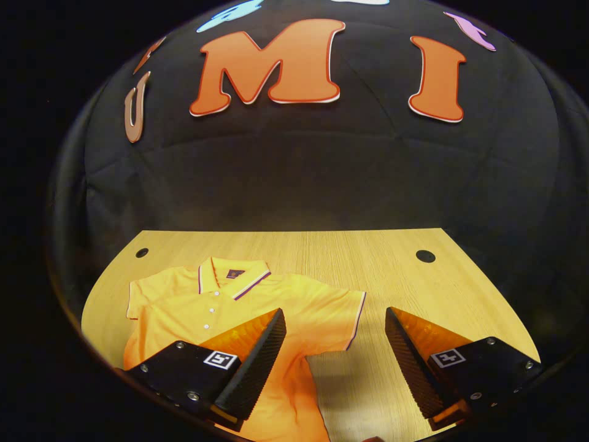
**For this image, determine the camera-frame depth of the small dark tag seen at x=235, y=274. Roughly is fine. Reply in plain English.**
I'd estimate 41 cm.

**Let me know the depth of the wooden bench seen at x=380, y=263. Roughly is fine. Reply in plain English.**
Approximately 41 cm.

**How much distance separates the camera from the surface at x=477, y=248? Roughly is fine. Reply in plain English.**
Somewhere near 50 cm.

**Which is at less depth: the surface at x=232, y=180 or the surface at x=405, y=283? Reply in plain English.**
Going with the surface at x=405, y=283.

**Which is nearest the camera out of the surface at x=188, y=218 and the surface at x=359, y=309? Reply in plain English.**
The surface at x=359, y=309 is nearer the lens.

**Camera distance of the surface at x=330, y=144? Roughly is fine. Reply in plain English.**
The camera is 41 cm from the surface at x=330, y=144.

